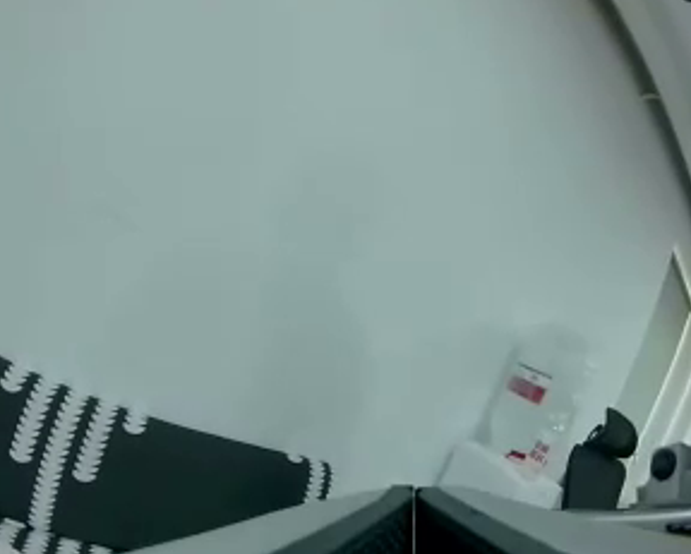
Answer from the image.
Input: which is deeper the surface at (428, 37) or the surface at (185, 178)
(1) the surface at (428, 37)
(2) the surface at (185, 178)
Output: (1)
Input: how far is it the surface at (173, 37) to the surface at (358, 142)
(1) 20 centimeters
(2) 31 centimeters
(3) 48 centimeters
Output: (3)
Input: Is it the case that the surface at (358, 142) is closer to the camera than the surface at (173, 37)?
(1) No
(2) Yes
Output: (1)
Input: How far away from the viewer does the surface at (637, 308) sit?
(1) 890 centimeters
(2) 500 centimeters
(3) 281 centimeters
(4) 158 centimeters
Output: (4)
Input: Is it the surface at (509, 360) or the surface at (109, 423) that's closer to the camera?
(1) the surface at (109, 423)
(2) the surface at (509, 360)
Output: (1)
